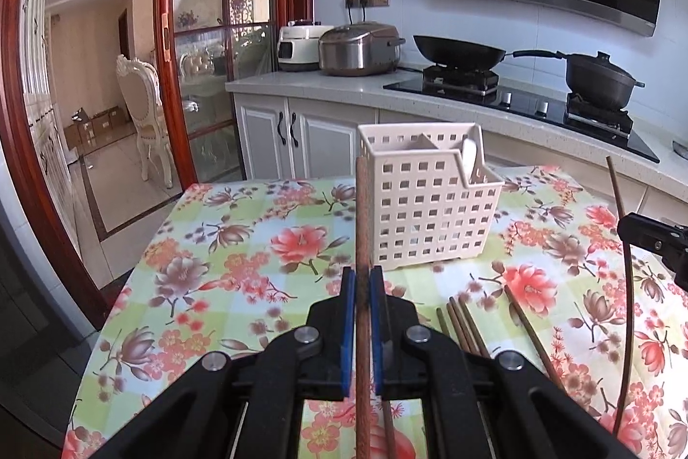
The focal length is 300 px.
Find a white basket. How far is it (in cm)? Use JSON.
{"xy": [427, 213], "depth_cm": 30.5}
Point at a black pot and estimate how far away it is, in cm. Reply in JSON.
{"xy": [602, 84], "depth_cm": 56.8}
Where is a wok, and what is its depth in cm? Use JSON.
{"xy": [465, 55], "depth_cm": 77.0}
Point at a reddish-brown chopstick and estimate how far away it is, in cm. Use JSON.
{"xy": [362, 174], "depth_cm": 17.4}
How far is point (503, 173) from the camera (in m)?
0.571
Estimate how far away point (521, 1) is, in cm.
85.8
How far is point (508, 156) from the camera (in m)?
0.650
